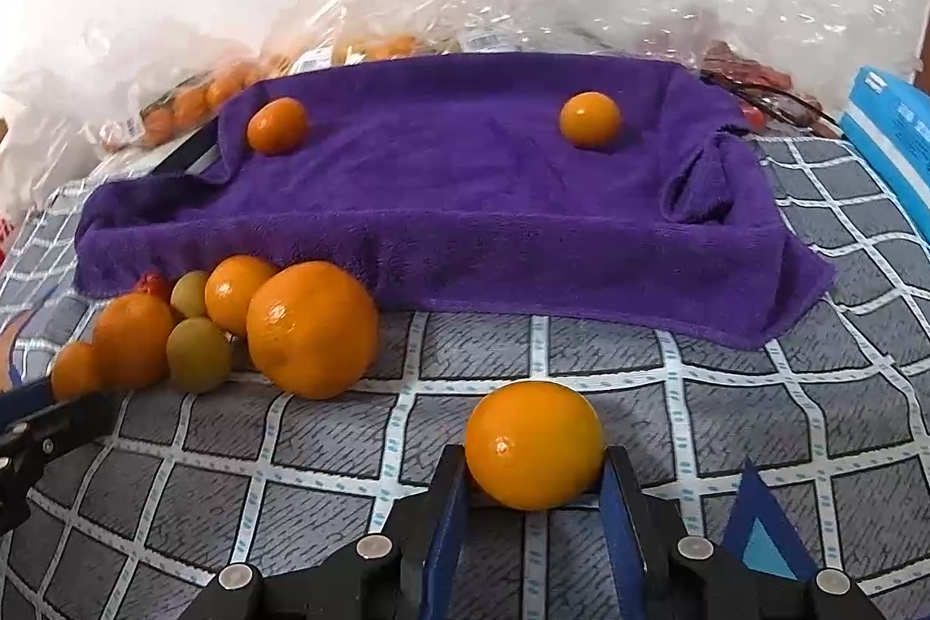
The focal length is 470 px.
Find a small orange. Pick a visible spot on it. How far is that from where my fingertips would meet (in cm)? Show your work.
Where the fingertips would meet: at (537, 469), depth ≈ 12.9 cm
Small orange: at (536, 449), depth ≈ 10.0 cm
Forward = object depth - fingertip depth = 10.0 - 12.9 = -2.9 cm
Right of the fingertips ≈ -0.1 cm
Down from the fingertips ≈ -1.3 cm
Total distance = √(forward² + right² + down²) = √((-2.9)² + (-0.1)² + (-1.3)²) = 3.2 cm
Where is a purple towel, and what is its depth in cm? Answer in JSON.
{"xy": [435, 179], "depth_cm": 21.8}
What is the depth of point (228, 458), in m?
0.123
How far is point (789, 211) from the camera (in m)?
0.208
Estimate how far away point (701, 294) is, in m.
0.144
